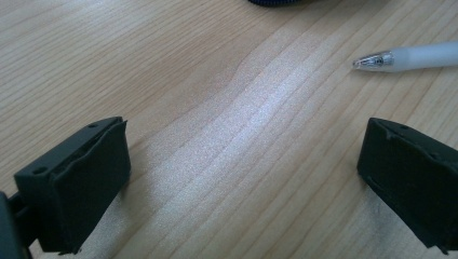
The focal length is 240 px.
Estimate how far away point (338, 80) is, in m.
0.11
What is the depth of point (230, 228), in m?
0.09
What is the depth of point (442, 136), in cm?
10.3
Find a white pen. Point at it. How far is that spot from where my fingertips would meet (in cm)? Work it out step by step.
Where the fingertips would meet: at (248, 145), depth ≈ 11.4 cm
White pen: at (398, 59), depth ≈ 10.8 cm
Ahead = object depth - fingertip depth = 10.8 - 11.4 = -0.6 cm
Right of the fingertips ≈ 6.9 cm
Down from the fingertips ≈ -4.0 cm
Straight-line distance = sqrt(ahead^2 + right^2 + down^2) = sqrt((-0.6)^2 + 6.9^2 + (-4.0)^2) = 8.0 cm
